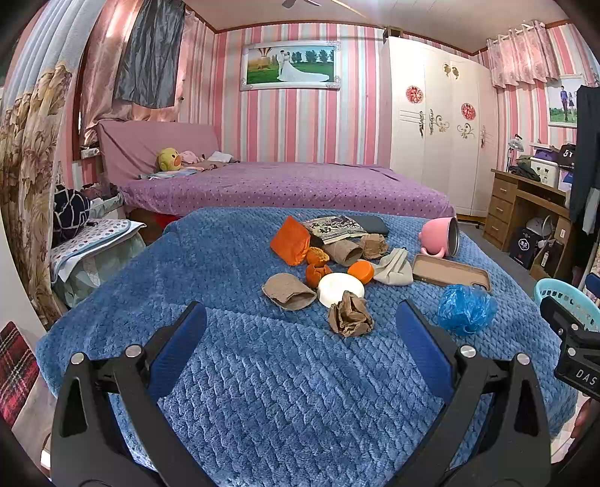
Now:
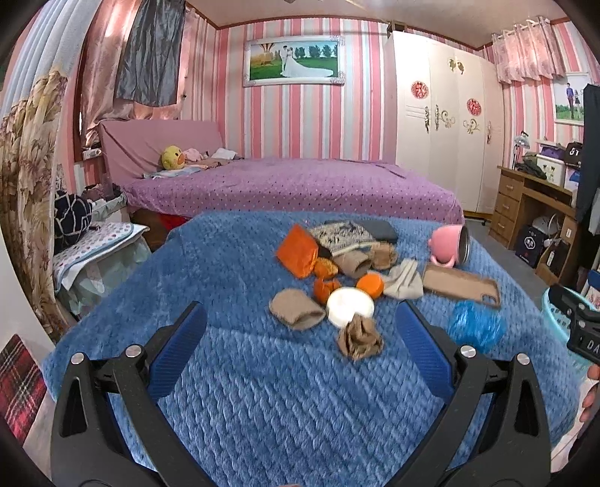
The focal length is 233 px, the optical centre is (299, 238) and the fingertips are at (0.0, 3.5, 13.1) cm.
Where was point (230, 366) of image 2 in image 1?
[222, 343]
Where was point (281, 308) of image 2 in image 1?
[273, 290]
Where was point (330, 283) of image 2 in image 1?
[321, 269]
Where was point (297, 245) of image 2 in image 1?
[290, 235]
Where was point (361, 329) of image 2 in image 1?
[351, 306]
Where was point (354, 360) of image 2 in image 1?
[345, 337]
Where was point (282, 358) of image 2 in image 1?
[274, 335]
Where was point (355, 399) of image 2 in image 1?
[346, 375]
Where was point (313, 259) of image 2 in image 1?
[305, 248]
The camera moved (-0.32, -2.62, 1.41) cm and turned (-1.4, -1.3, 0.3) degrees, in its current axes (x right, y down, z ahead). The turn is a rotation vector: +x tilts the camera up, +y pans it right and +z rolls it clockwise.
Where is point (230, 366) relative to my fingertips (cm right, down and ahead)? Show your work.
Match in image 1: (222, 343)
Lens distortion: too large to triangulate
Depth by eye ≈ 19.9 cm
Right of the camera ≈ -6.9 cm
Down from the camera ≈ 12.8 cm
From the fingertips = (right, down, depth) − fingertips = (-6.9, 12.8, 19.9) − (0.0, 3.5, 13.1) = (-6.9, 9.3, 6.8) cm
Between the fingers? no
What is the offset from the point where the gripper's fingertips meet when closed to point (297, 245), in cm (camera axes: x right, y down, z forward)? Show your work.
Match in image 1: (290, 235)
Lens distortion: small
Corrected for the turn = (290, 235) rotated by (1.4, 1.3, -0.3) degrees = (295, 229)
Parallax in y = 229 − 245 = -16 px
Pixels from centre = 229 − 238 = -9 px
Depth = (focal length × move down − pixels from centre × move ahead) ÷ parallax = (233 × (-2.62) − (-9) × 1.41) ÷ (-16) = (-610.46 − (-12.69)) ÷ (-16) = -597.77 ÷ (-16) = 37.4 cm
Right of the camera = (x − centre x) × depth ÷ focal length = (297 − 299) × 37.4 ÷ 233 = -0.3 cm
Down from the camera = (y − centre y) × depth ÷ focal length = (245 − 238) × 37.4 ÷ 233 = 1.1 cm
From the fingertips = (right, down, depth) − fingertips = (-0.3, 1.1, 37.4) − (0.0, 3.5, 13.1) = (-0.3, -2.4, 24.3) cm
Between the fingers? no
